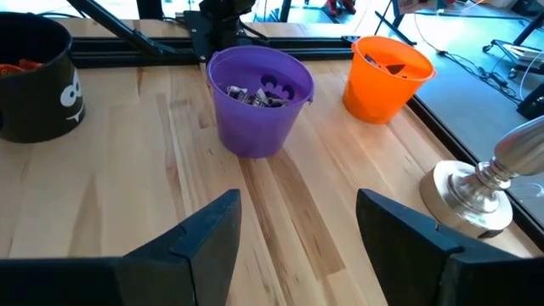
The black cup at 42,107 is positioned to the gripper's left.
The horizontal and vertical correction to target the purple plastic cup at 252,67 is 5 centimeters left and 3 centimeters up.
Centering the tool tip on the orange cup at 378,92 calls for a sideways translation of 17 centimeters right.
